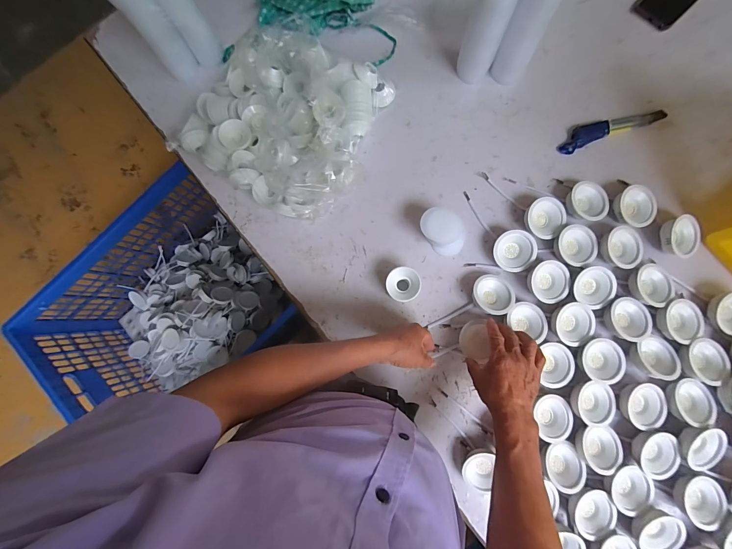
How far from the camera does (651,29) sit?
613mm

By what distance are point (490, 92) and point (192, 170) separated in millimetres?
619

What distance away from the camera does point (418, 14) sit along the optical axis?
64.5 centimetres

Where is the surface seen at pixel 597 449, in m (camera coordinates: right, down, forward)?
(0.383, 0.289, 0.519)

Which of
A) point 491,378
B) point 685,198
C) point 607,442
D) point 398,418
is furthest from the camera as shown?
point 685,198

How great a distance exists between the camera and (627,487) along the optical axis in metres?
0.508

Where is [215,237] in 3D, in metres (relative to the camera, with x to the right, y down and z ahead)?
(-0.630, -0.152, 1.312)

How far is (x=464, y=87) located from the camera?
0.622 m

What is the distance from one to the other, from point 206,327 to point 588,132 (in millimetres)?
1164

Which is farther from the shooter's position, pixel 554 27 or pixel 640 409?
pixel 554 27

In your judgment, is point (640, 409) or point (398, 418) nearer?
point (398, 418)

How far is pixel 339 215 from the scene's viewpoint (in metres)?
0.616

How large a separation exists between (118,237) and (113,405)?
1.085 metres

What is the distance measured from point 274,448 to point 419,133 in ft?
1.937

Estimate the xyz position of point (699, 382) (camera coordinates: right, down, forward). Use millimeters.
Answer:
(550, 178, 518)

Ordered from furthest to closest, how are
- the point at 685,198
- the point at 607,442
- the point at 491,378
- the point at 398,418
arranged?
the point at 685,198 > the point at 607,442 > the point at 491,378 > the point at 398,418

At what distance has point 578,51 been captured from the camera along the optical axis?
61.9 centimetres

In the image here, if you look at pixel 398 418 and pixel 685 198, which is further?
pixel 685 198

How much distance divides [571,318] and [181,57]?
90.0 centimetres

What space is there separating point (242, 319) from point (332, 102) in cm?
83.5

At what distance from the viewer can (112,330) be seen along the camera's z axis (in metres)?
1.397

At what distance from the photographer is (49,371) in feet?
3.411

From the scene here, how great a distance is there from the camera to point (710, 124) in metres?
0.581
